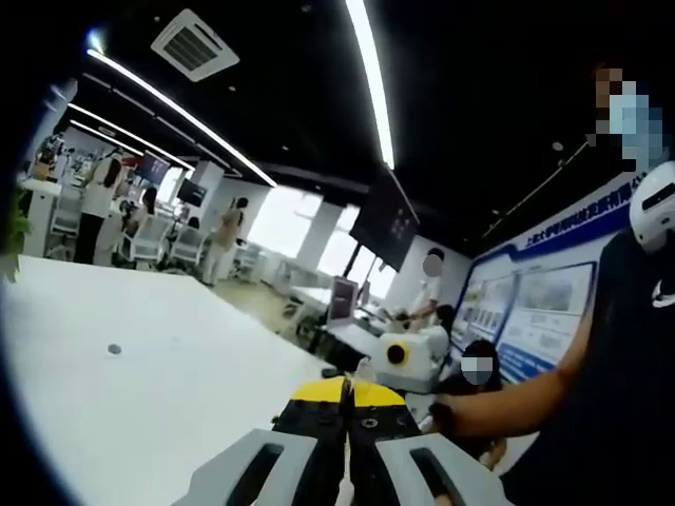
How far is point 378,127 from me, looking through this camera in metres? Just the number.
=> 1.76
need distance point 229,170 to point 341,288
In metres, please. Just the number.
=> 6.39
From the camera, how far is point 192,191 in metres? Just the number.
=> 2.71
how far is it point 192,191 to point 509,362
In metres, please. Just the number.
=> 4.61
Work out whether point 419,143 or point 509,362 is the more distant one.
=> point 419,143
how far between point 419,143 and point 378,127
In metres, please. Just the number.
=> 0.91
Report the depth value at point 341,288. In metres, please. Just the number.
=> 1.05
What's the extra depth of point 229,170 beyond point 348,187 in metres? Just the number.
=> 1.21
